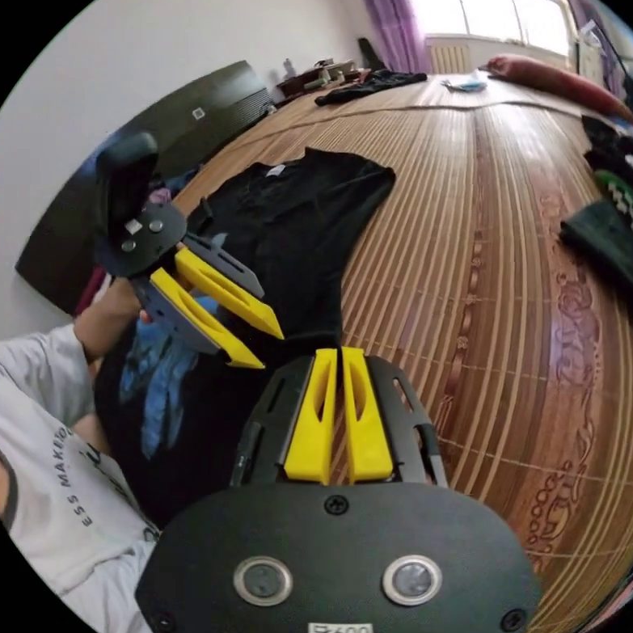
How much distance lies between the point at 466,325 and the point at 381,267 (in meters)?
0.170

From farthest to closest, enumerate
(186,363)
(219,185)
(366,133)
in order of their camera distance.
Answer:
(219,185) > (366,133) > (186,363)

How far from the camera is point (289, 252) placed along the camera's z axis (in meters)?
0.485

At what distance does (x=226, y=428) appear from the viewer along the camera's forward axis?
0.367m

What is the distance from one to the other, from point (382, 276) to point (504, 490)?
0.342 m

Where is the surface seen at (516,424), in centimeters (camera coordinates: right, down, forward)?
(20.8, 11.3, 16.4)

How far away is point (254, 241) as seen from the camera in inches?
22.69

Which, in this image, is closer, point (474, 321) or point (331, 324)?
point (474, 321)

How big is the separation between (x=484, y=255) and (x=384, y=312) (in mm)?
187

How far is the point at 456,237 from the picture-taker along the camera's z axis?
0.338 metres

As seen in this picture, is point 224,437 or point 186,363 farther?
point 186,363

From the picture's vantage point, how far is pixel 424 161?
478 millimetres

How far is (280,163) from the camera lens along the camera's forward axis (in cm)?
81.2

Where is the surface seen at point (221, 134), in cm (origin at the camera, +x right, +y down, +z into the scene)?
(-111.6, -204.5, 199.9)

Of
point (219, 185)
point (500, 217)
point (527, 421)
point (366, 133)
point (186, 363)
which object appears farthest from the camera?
point (219, 185)

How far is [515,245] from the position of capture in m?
0.256

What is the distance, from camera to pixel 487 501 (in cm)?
14.2

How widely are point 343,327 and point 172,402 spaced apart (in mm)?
449

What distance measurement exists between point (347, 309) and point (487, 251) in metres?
0.249

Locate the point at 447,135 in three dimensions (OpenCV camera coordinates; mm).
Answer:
(392, -572, 507)

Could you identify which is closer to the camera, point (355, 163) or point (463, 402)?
point (463, 402)

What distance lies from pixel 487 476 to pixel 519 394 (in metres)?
0.095

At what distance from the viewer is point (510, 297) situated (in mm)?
232
